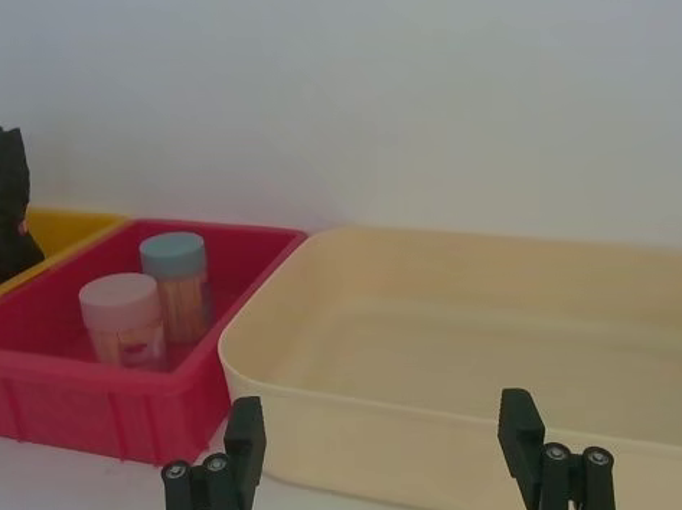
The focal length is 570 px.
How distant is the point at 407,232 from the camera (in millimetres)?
493

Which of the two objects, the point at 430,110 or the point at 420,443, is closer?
the point at 420,443

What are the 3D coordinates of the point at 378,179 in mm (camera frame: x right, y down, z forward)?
(33, -66, 499)

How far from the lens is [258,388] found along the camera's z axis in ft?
0.933

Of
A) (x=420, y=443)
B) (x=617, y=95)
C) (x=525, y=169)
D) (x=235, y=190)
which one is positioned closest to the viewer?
(x=420, y=443)

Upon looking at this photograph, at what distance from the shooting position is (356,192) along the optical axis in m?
0.508

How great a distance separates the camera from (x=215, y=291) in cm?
52.7

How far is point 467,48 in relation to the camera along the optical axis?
43.1 centimetres

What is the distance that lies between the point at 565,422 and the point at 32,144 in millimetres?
545

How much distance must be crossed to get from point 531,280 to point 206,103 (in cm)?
32.2

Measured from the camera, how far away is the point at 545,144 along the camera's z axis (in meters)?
0.445

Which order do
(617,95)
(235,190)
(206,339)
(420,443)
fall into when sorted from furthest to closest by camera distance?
(235,190) → (617,95) → (206,339) → (420,443)

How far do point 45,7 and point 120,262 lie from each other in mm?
233

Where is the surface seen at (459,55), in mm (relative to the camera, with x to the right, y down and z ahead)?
(90, -152, 436)

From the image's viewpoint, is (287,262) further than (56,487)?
Yes

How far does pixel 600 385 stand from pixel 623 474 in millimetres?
172

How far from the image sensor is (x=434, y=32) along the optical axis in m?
0.434

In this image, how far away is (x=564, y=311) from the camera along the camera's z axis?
0.480 metres

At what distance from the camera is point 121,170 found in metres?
0.558

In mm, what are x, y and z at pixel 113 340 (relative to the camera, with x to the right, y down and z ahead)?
(-147, 56, 367)

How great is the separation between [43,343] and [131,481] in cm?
15.3

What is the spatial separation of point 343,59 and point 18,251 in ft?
1.074

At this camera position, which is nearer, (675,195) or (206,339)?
(206,339)
